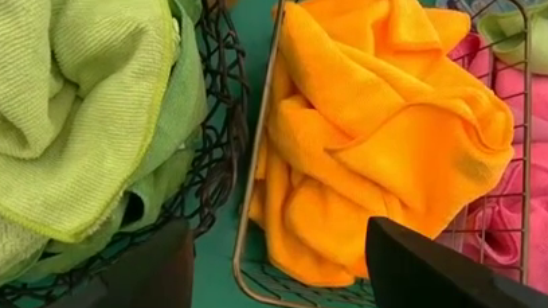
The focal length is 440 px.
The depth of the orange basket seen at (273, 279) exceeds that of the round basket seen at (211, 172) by 2.9 in.
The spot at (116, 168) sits 8.4 in from the camera.
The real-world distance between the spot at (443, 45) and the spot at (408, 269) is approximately 13.4 in.
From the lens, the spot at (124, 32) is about 8.7 in away.
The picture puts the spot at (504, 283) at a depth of 2.9 in.
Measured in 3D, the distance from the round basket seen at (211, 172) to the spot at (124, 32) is 4.9 in.
